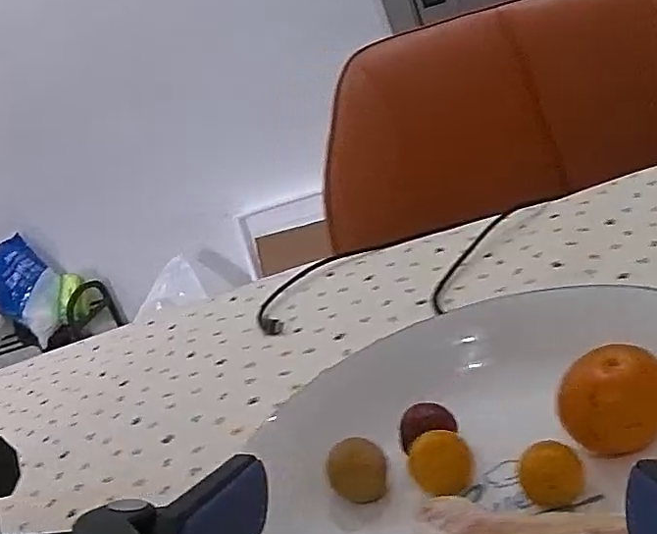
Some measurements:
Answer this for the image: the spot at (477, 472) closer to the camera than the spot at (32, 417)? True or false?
true
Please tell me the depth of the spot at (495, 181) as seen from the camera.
In camera coordinates, the spot at (495, 181) has a depth of 695 mm.
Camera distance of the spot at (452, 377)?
The distance between the camera and the spot at (452, 377) comes out to 322 mm.
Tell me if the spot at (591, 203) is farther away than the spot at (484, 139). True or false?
false
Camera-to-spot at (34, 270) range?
The camera sees the spot at (34, 270) at a depth of 2001 mm.
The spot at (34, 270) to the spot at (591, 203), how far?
Between the spot at (34, 270) and the spot at (591, 203), the distance is 1823 mm.
